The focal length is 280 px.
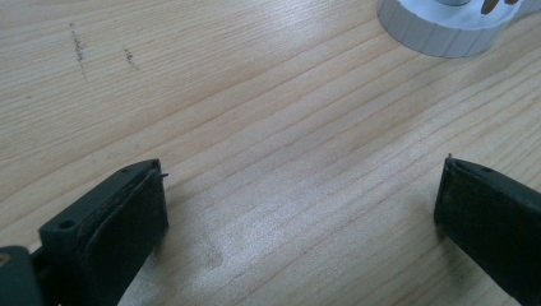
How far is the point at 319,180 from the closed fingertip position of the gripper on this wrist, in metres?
0.01

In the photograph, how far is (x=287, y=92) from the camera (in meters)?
0.12

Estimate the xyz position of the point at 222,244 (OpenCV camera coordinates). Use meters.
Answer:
(-0.015, 0.030, 0.091)

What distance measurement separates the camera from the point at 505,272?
0.211 ft

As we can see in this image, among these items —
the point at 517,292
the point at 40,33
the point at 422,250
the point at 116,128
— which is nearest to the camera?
the point at 517,292

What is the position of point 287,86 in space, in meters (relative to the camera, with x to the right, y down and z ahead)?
(0.008, -0.029, 0.121)

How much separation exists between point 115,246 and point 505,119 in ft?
0.48

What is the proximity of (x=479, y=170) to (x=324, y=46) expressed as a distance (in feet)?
0.28

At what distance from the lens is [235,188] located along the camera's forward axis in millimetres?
100

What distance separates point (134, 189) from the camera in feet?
0.23

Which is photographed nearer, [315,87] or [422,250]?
[422,250]

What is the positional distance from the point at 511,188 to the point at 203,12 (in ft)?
0.48

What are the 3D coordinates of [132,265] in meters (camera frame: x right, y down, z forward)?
(-0.035, 0.029, 0.069)

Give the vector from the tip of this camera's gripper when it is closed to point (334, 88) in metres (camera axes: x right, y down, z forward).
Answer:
(0.018, -0.034, 0.008)

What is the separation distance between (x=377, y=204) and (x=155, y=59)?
0.12 meters

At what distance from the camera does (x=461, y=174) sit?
73 millimetres

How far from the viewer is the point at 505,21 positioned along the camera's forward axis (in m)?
0.12

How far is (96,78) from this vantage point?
4.86 inches

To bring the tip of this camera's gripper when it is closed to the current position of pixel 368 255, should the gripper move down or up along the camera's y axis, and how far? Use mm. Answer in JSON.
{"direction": "down", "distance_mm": 27}

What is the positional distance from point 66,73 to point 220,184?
0.09 m

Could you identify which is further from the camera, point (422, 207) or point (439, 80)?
point (439, 80)

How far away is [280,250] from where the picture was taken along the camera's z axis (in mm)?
90

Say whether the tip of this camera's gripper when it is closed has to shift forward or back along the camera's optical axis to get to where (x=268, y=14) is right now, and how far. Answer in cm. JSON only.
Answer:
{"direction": "forward", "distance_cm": 3.0}

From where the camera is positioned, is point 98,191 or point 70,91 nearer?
point 98,191

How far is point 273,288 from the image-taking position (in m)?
0.09

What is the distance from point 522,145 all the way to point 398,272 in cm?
7.3

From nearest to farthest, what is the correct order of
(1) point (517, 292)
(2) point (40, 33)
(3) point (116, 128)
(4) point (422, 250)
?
(1) point (517, 292) < (4) point (422, 250) < (3) point (116, 128) < (2) point (40, 33)
